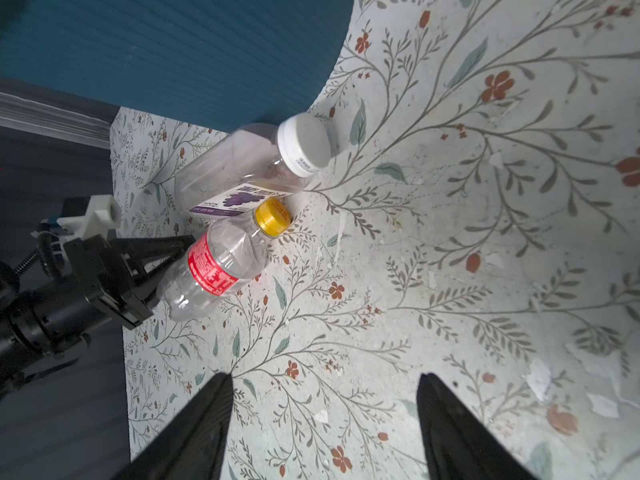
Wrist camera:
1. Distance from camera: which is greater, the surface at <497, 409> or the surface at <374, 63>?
The surface at <374, 63> is more distant.
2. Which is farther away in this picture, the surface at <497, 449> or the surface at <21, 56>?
The farther one is the surface at <21, 56>.
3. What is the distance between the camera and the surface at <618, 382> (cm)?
Looks like 11.8 cm.
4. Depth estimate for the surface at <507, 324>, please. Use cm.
Looks like 14.4 cm.
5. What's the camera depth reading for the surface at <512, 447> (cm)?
The depth is 14.3 cm.
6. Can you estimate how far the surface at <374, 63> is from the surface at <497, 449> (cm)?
21.5 cm or so.
